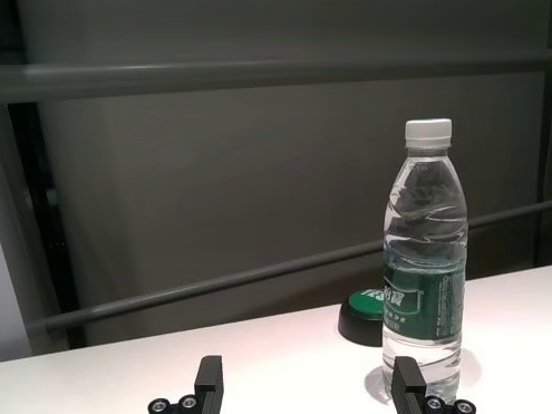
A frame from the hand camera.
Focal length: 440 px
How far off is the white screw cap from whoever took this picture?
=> around 11.8 inches
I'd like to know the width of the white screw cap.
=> around 0.7 inches
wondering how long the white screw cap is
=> around 1.2 inches
